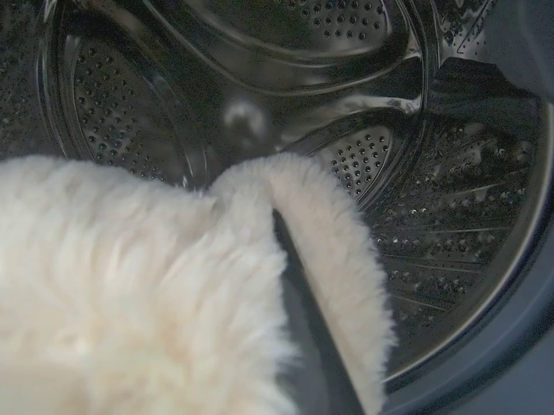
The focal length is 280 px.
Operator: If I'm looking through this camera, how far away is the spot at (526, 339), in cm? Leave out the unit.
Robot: 15
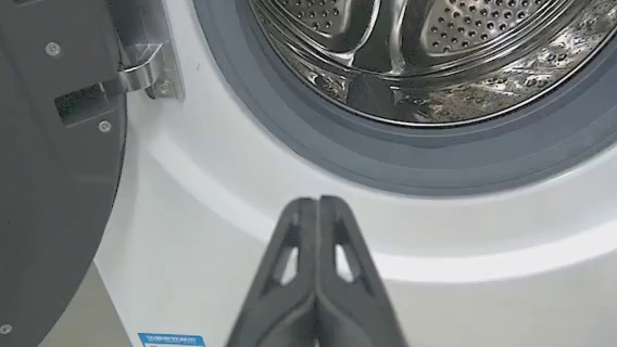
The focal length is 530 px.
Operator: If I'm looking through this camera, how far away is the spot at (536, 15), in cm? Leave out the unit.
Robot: 70
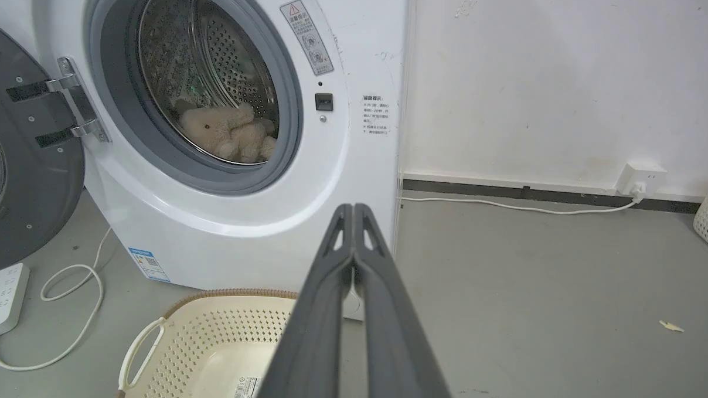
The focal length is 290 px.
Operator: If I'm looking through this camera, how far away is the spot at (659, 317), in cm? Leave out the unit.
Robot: 61
